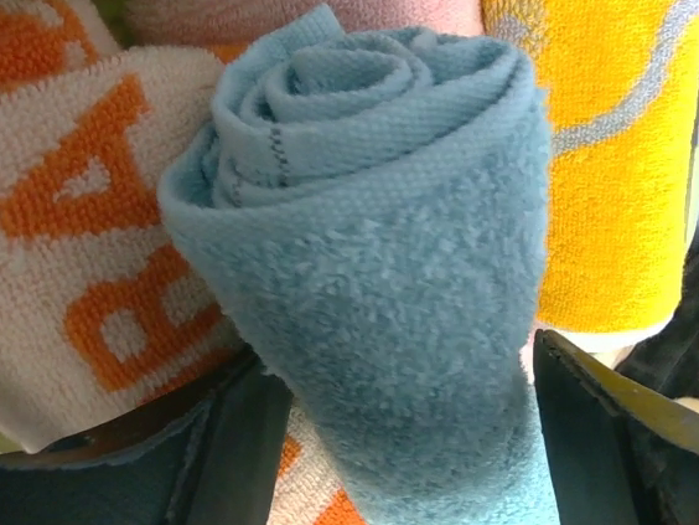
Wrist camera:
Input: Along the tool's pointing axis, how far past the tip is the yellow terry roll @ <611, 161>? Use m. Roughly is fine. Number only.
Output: 0.05
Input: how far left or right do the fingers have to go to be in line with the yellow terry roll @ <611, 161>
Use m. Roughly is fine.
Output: 0.06 right
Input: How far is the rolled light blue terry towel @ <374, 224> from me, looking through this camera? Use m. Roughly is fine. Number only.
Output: 0.08
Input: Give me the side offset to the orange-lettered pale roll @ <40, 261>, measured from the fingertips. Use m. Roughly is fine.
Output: 0.06 left
